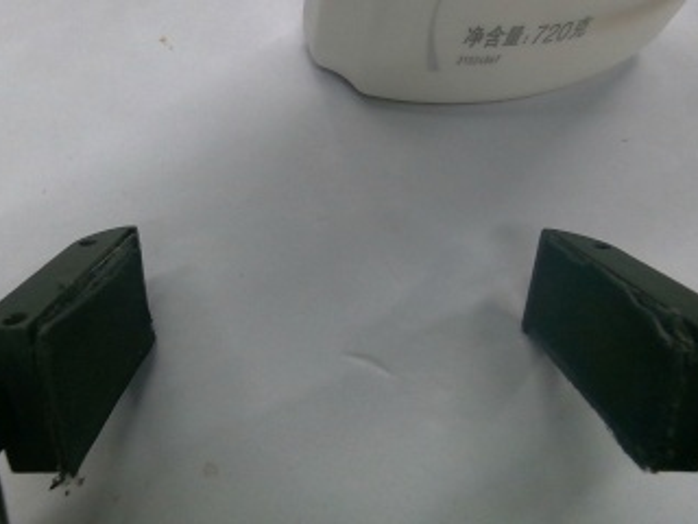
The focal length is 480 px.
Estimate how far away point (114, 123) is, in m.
0.124
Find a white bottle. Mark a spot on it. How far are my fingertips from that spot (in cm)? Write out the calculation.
Where the fingertips would meet: pixel (350, 270), depth ~ 11.2 cm
White bottle: pixel (417, 49), depth ~ 10.9 cm
Forward = object depth - fingertip depth = 10.9 - 11.2 = -0.3 cm
Right of the fingertips ~ 1.5 cm
Down from the fingertips ~ -5.1 cm
Total distance = sqrt(forward**2 + right**2 + down**2) = sqrt((-0.3)**2 + 1.5**2 + (-5.1)**2) = 5.3 cm
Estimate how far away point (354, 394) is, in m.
0.098
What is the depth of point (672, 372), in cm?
6.2
